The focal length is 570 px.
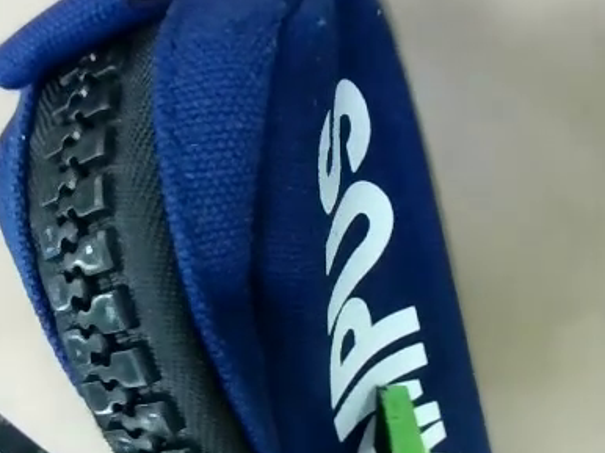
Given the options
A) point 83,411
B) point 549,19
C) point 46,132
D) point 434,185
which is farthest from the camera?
point 83,411

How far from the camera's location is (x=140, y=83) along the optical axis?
2.58 inches

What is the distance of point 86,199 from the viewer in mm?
61

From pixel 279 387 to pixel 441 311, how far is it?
3.02 inches

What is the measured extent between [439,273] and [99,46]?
10.0 centimetres

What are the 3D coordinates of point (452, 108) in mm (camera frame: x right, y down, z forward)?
(35, -28, 131)

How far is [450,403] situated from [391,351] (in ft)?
0.11

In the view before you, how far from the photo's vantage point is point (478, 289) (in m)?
0.15

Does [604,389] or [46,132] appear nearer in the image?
[46,132]

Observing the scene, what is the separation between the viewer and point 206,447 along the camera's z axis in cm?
6.6

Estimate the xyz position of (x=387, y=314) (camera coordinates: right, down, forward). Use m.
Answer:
(0.019, 0.019, 0.127)

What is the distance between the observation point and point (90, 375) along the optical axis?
0.212 feet

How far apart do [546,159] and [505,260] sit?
2.9 cm

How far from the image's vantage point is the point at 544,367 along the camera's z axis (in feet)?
0.50

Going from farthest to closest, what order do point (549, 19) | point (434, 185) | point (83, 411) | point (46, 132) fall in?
point (83, 411)
point (434, 185)
point (549, 19)
point (46, 132)

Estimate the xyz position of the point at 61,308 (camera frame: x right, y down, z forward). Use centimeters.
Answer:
(-2.8, 0.9, 6.3)

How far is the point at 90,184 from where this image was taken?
2.42 inches

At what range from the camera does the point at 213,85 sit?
6.7 cm

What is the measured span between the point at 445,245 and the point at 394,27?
0.06 meters

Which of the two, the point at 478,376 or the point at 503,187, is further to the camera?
the point at 478,376

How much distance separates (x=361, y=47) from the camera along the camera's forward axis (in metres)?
0.12

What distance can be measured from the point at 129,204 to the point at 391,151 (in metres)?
0.08
